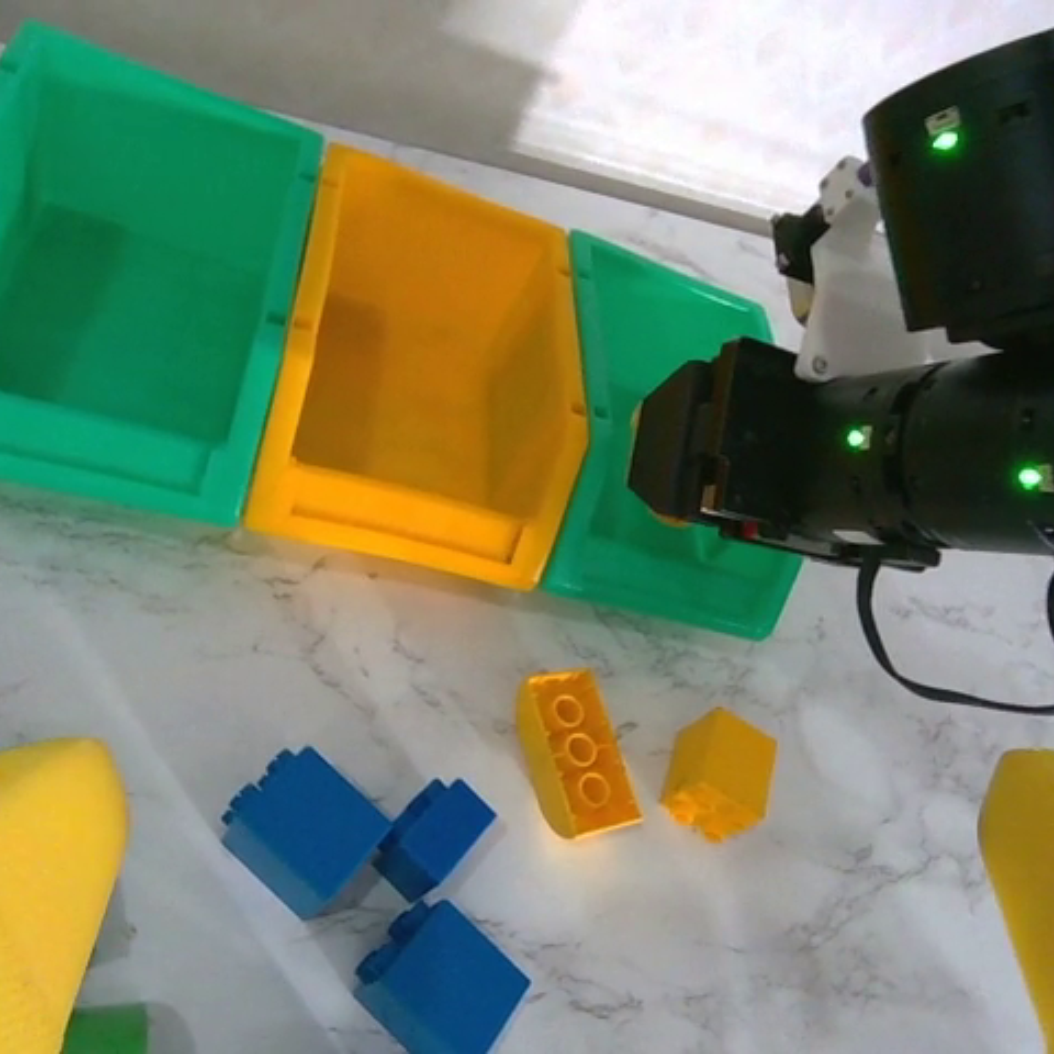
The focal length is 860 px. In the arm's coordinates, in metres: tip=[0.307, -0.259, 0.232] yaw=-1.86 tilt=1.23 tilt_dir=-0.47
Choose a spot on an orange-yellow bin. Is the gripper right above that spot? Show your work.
Orange-yellow bin: at (427, 438)
Spot straight below the gripper: (214, 1033)
Offset right in the image ≈ 0.036 m
Offset up in the image ≈ 0.252 m
Image right, in the arm's axes = (cos(yaw), sin(yaw)) = (cos(-1.86), sin(-1.86)) = (-0.285, -0.958)
Image up, in the arm's axes = (-sin(yaw), cos(yaw)) = (0.958, -0.285)
Move = offset right × image right + offset up × image up = 0.036 × (-0.285, -0.958) + 0.252 × (0.958, -0.285) = (0.231, -0.106) m
Goal = tip + move = (0.307, -0.259) + (0.231, -0.106) = (0.538, -0.365) m
Distance to move = √(0.231² + (-0.106)²) = 0.254 m
Lined up (within 0.02 m)? 0.254 ≥ 0.02, so no
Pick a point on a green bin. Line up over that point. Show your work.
Green bin: at (86, 264)
Spot straight below the gripper: (214, 1033)
Offset right in the image ≈ -0.129 m
Offset up in the image ≈ 0.285 m
Image right, in the arm's axes = (cos(yaw), sin(yaw)) = (cos(-1.86), sin(-1.86)) = (-0.285, -0.958)
Image up, in the arm's axes = (-sin(yaw), cos(yaw)) = (0.958, -0.285)
Move = offset right × image right + offset up × image up = -0.129 × (-0.285, -0.958) + 0.285 × (0.958, -0.285) = (0.310, 0.042) m
Goal = tip + move = (0.307, -0.259) + (0.310, 0.042) = (0.617, -0.217) m
Distance to move = √(0.310² + 0.042²) = 0.313 m
Already lined up (within 0.02 m)? 0.313 ≥ 0.02, so no
